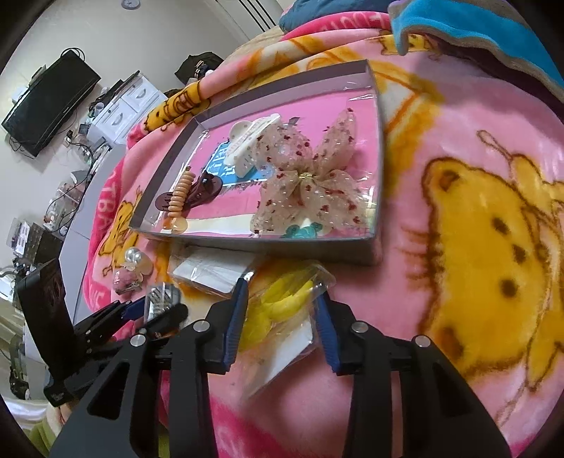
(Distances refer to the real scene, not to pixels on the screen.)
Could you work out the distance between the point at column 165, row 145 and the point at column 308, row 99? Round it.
38 cm
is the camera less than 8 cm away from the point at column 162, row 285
no
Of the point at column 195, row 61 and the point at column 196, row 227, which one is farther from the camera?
the point at column 195, row 61
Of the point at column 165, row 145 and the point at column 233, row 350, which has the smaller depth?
the point at column 233, row 350
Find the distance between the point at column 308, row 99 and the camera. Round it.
24 cm
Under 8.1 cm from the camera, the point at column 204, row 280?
no
